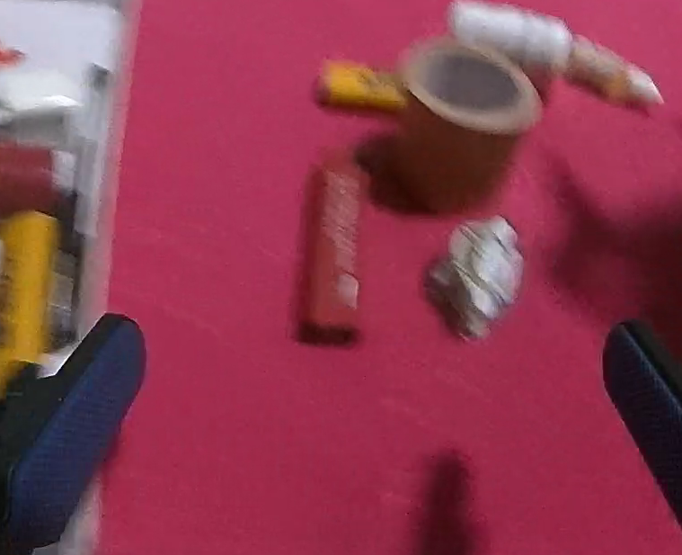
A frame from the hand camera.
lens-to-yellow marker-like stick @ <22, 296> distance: 15.4 centimeters
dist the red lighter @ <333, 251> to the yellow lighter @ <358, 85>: 9.4 centimeters
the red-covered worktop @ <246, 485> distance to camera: 15.3 centimeters
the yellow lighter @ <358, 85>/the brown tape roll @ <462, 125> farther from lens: the yellow lighter
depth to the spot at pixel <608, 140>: 25.0 centimeters
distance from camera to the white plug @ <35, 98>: 19.1 centimeters
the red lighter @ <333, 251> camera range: 18.8 centimeters
